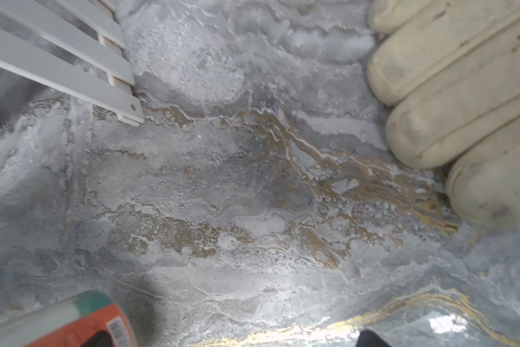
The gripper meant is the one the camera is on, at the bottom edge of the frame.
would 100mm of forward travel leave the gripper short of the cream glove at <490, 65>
Nope.
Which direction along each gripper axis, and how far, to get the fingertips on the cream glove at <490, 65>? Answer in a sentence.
The hand-frame displacement from the fingertips to the cream glove at <490, 65> is 0.127m right, 0.089m up and 0.081m forward.
